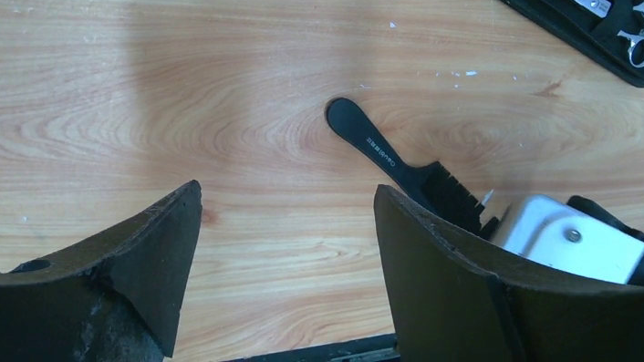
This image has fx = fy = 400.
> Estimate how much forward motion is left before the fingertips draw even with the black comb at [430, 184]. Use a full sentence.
For the fingertips to be even with the black comb at [430, 184], the arm must advance 7.4 centimetres.
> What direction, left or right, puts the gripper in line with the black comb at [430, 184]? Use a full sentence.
The black comb at [430, 184] is positioned to the gripper's right.
